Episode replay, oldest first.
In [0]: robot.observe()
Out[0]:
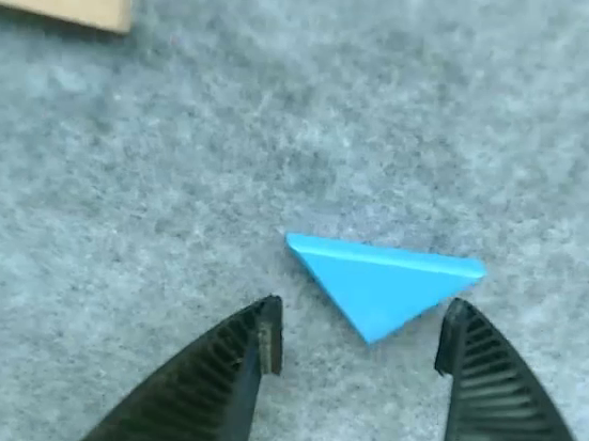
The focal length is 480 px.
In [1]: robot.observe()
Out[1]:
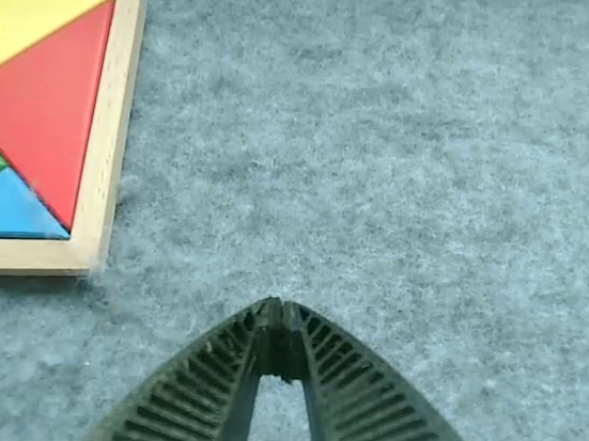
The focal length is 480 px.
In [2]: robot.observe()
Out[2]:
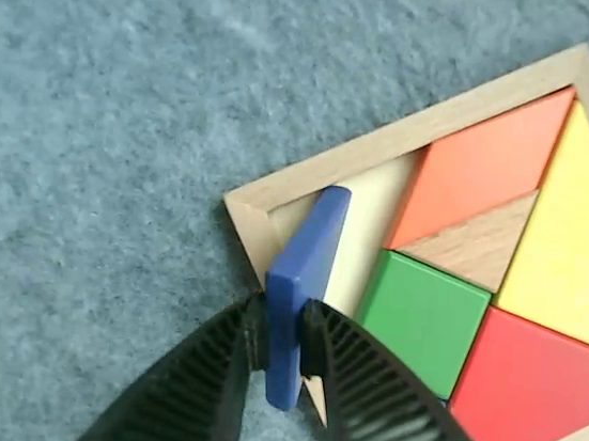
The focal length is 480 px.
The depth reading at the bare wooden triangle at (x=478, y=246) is 14 centimetres.
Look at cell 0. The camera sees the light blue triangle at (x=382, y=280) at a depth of 11 centimetres.
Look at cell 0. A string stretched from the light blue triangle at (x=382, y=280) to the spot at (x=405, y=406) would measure 5 centimetres.
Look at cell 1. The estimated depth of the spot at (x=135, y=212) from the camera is 17 centimetres.
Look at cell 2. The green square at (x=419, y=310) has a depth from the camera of 14 centimetres.
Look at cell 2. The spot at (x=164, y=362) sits 10 centimetres from the camera.
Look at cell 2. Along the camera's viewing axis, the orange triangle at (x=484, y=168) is 14 centimetres out.
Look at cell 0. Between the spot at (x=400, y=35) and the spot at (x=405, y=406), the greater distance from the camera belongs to the spot at (x=405, y=406).
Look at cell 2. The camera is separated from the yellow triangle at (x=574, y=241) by 15 centimetres.
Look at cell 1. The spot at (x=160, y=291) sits 16 centimetres from the camera.
